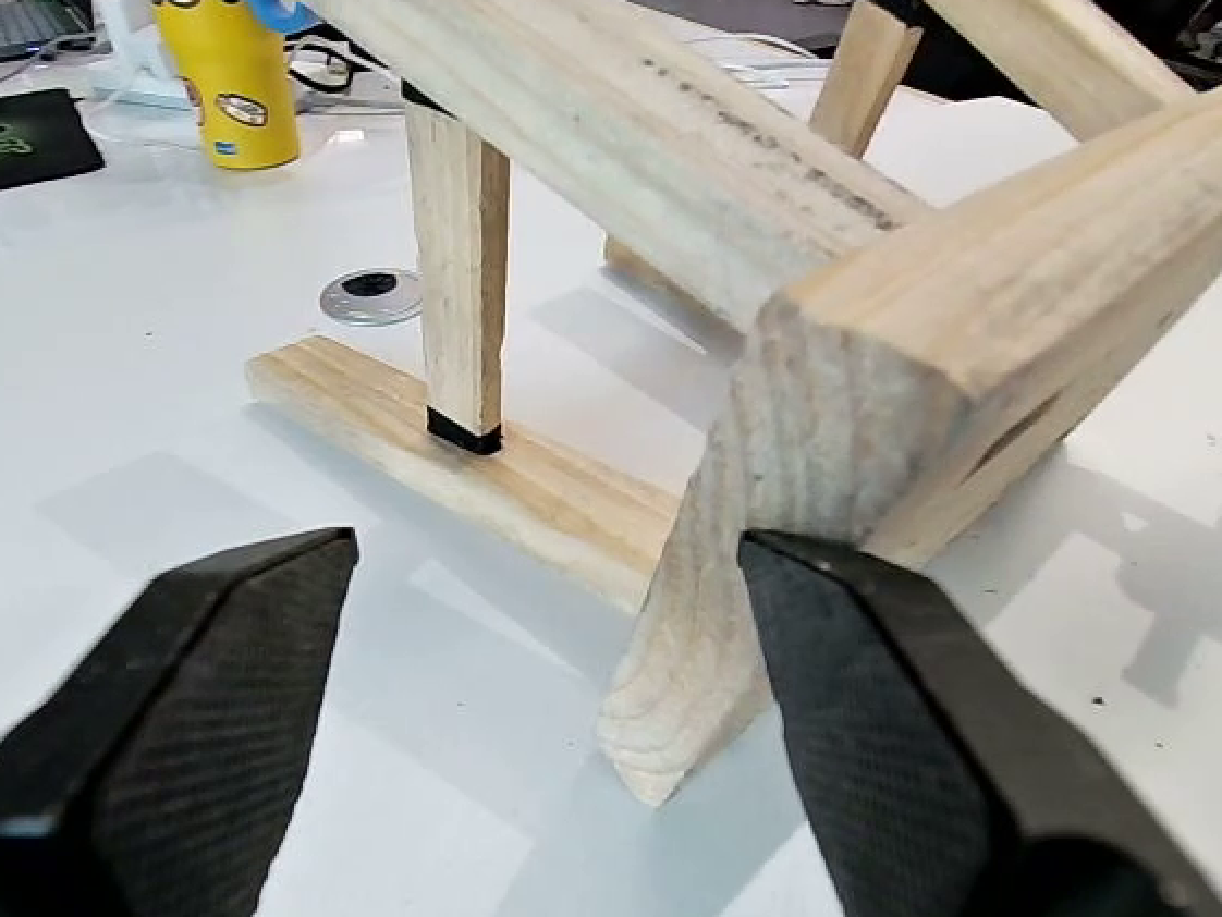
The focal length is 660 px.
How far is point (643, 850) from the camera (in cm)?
16.1
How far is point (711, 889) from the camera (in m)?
0.155
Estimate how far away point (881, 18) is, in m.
0.252
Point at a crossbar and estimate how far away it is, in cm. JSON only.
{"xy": [458, 260], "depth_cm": 17.7}
